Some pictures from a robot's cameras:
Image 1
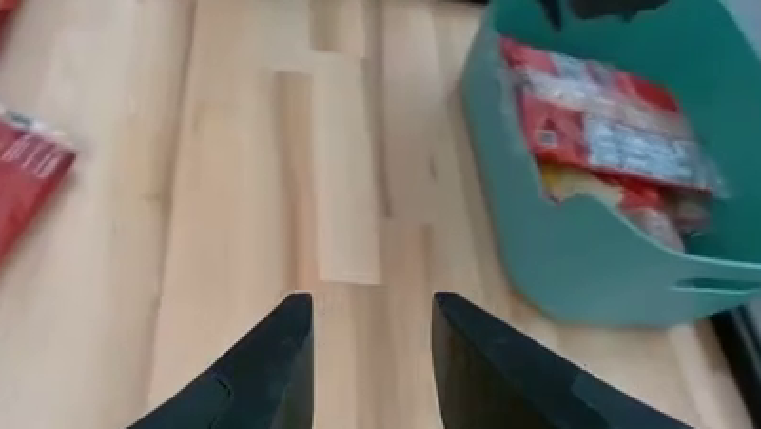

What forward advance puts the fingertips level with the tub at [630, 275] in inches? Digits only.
8
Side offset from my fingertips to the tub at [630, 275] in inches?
right: 6
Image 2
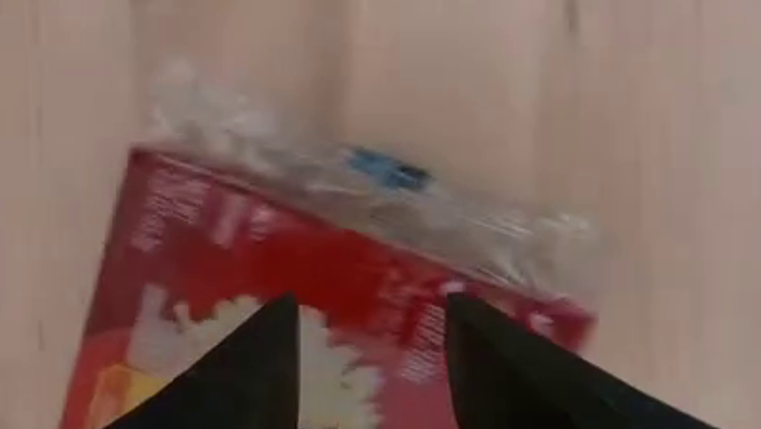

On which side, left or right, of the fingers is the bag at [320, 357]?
left
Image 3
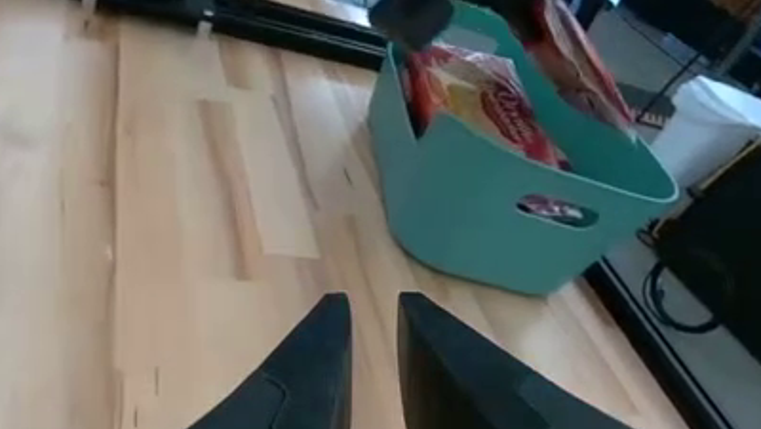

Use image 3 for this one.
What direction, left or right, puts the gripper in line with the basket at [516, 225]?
right
